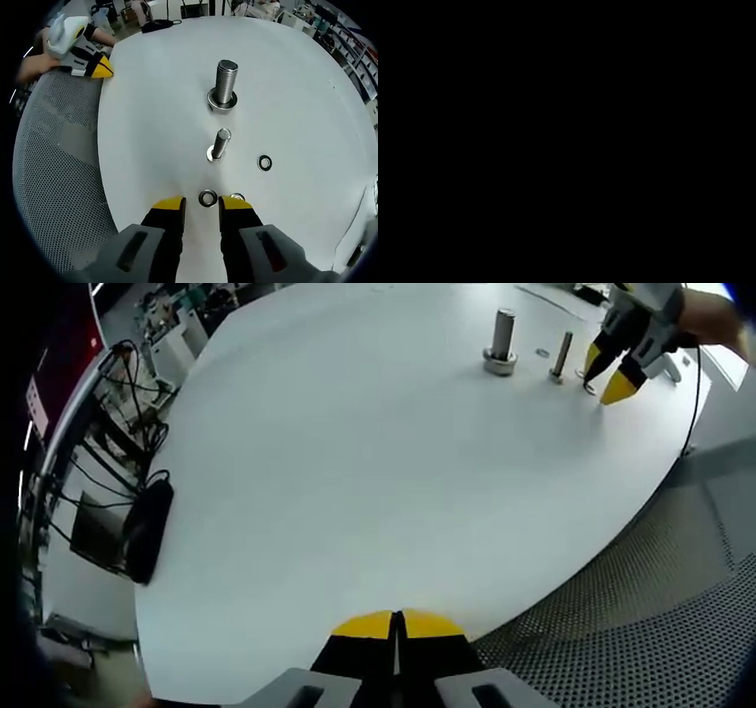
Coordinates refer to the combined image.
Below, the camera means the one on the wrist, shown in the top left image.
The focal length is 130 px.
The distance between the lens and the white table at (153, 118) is 165 mm.
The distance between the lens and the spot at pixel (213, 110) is 153 mm.
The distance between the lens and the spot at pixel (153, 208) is 87 mm.
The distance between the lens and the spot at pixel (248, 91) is 165 mm.
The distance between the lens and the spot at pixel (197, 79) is 181 mm.
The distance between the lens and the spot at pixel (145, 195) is 132 mm.
